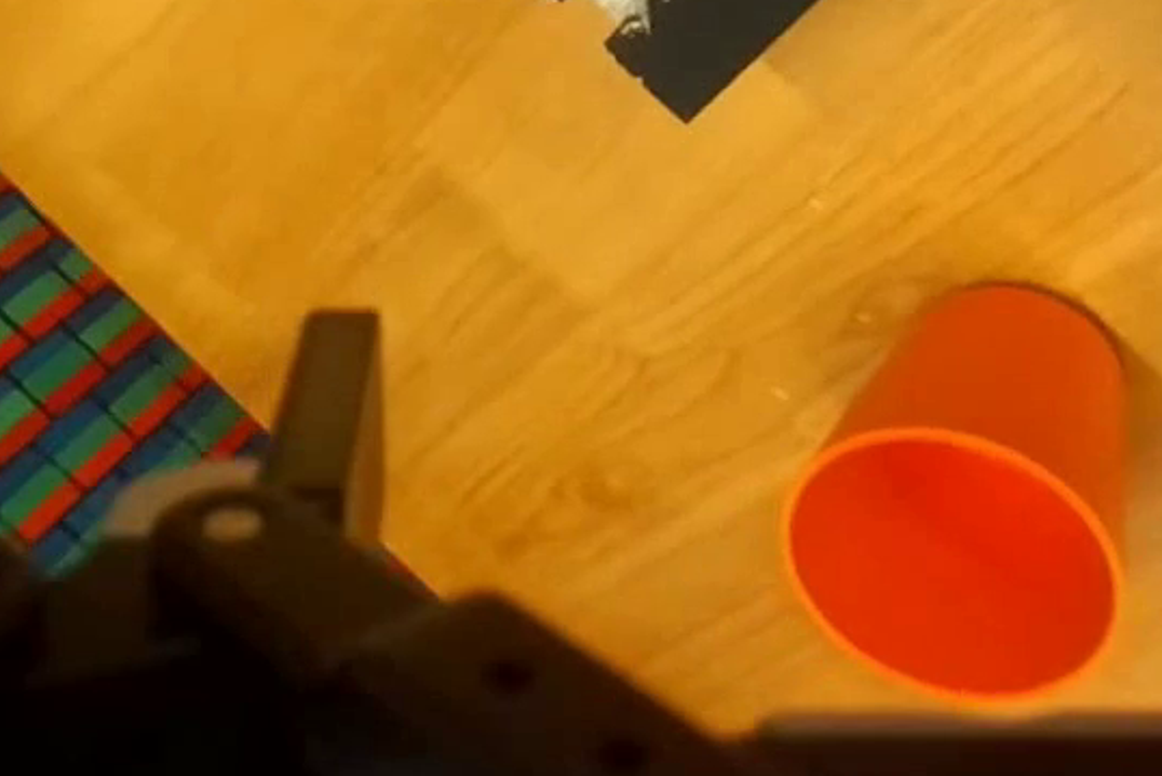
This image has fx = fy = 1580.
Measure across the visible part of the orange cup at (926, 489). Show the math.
True span ≈ 7.3 cm
Endpoints: (796, 487), (1122, 494)
Span in the image = sqrt((1122 - 796)^2 + (494 - 487)^2) = 326 px
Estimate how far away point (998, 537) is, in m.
0.404
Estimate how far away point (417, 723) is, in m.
0.088
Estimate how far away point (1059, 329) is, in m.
0.400
